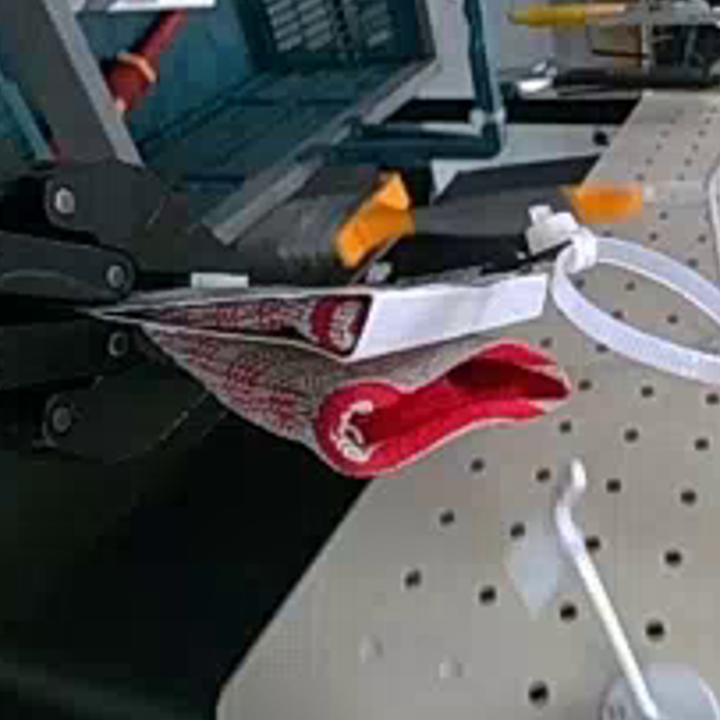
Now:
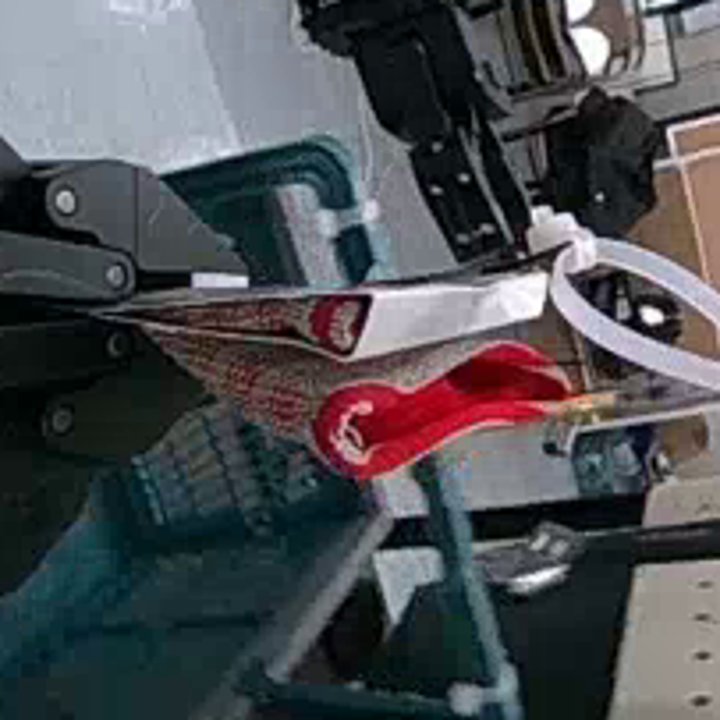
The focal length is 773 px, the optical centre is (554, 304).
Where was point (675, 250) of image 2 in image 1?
out of view
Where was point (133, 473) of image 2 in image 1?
[262, 10]
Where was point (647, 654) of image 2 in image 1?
[605, 173]
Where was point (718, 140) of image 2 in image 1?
out of view
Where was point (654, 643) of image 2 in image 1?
[611, 169]
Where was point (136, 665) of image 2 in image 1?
[277, 117]
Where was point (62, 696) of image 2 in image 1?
[233, 127]
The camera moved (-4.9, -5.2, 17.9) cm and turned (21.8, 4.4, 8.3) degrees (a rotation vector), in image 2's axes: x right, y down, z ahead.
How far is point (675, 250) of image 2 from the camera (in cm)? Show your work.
Match in image 1: out of view, so can't triangulate
Depth ≈ 357.4 cm
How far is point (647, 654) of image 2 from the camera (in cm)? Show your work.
Match in image 1: (605, 173)
Lens distortion: small
Without the rotation = (605, 173) rotated by (-21.8, -4.4, -8.3) degrees = (547, 468)
Shift in y = 468 − 654 = -186 px
Pixels from centre = 468 − 304 = 164 px
Depth = (focal length × move down − pixels from centre × move ahead) ÷ shift = (773 × (-5.2) − 164 × 17.9) ÷ (-186) = (-4019.6 − 2935.6) ÷ (-186) = -6955.2 ÷ (-186) = 37.4 cm
